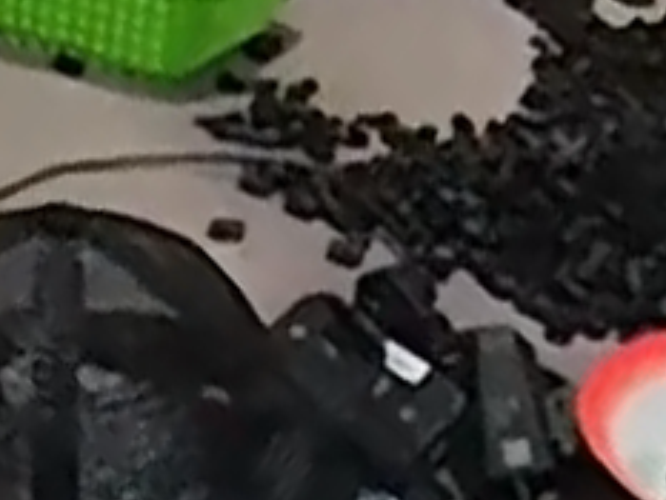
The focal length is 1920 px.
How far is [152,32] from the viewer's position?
115.3 centimetres

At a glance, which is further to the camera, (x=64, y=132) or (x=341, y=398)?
(x=64, y=132)

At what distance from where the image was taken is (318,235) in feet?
3.314

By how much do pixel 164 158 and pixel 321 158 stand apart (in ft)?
0.319

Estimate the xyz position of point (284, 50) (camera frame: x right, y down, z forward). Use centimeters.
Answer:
(-3.1, -12.9, 124.6)

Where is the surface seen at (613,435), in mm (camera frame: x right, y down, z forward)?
(110, 74, 783)

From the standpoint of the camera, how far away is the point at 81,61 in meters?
1.164

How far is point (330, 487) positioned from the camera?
2.419ft

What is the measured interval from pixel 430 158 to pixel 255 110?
11.1 centimetres

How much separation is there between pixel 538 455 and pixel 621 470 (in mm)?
33

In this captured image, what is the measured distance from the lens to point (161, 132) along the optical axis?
3.553 feet

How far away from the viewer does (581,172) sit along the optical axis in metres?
1.035

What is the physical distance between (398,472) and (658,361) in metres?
0.117

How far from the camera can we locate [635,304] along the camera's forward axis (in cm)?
97.5

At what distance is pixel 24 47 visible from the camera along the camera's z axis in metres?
1.164

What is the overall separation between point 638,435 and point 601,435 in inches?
1.05

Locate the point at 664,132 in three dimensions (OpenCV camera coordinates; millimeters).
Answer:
(179, -64, 1069)

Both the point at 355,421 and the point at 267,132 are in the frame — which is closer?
the point at 355,421

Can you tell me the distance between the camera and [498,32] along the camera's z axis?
4.425ft

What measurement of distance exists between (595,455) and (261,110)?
16.64 inches
